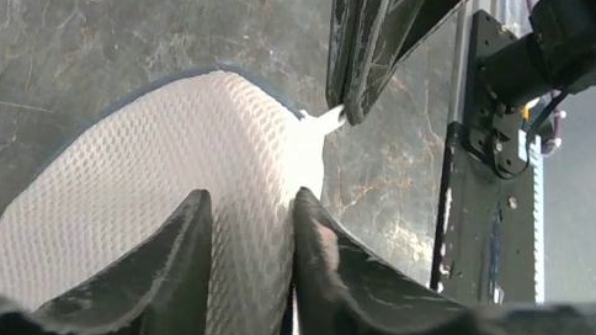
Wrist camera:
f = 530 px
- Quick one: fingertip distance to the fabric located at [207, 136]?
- 2.7 cm
